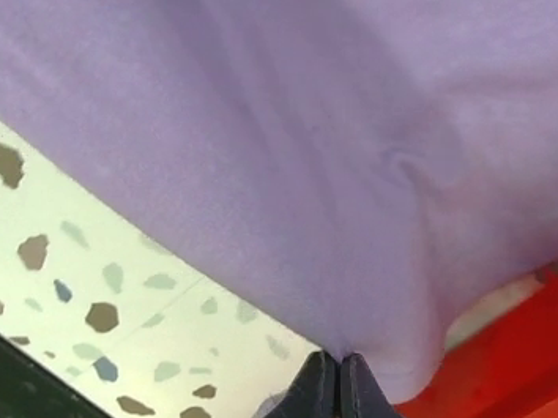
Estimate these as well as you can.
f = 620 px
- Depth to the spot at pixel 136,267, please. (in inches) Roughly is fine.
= 11
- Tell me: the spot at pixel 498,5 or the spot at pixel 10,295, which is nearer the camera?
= spot at pixel 498,5
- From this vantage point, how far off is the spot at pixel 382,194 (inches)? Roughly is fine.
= 9
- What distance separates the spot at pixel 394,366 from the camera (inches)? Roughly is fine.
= 8
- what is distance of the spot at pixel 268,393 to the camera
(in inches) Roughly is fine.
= 11
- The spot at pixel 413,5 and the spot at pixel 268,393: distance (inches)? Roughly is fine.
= 7
